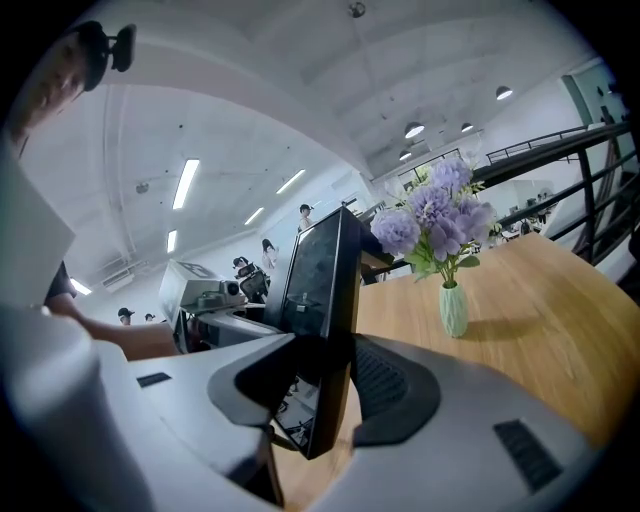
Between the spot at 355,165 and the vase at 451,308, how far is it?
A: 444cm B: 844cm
A: 444cm
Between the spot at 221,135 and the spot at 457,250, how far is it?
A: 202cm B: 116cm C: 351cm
C: 351cm
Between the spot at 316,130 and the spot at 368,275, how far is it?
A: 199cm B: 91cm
A: 199cm
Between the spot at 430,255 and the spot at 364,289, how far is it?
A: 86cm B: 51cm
B: 51cm
